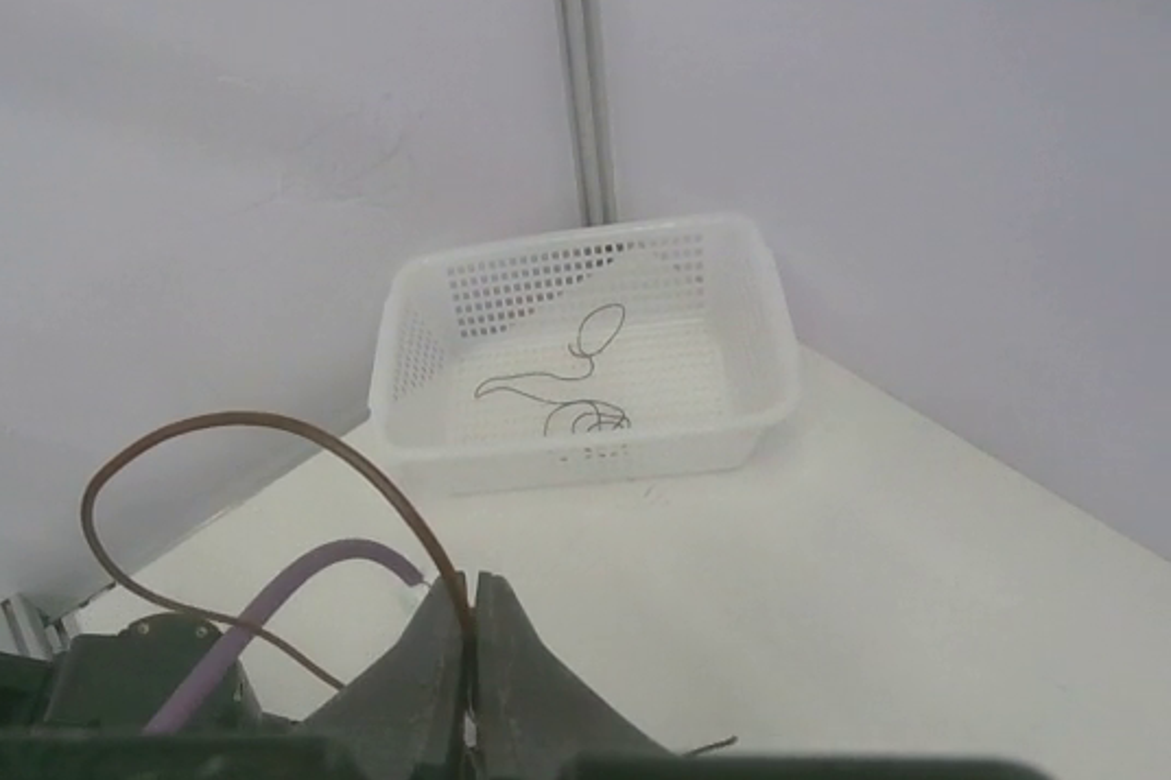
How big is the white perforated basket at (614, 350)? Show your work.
True size ≈ 36.0 cm
Edge pixels: (371, 377), (791, 335)
Size in pixels = √((791 - 371)² + (377 - 335)²) = 422 px
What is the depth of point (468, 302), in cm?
89.6
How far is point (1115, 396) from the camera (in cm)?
59.4
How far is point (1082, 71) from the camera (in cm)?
49.5
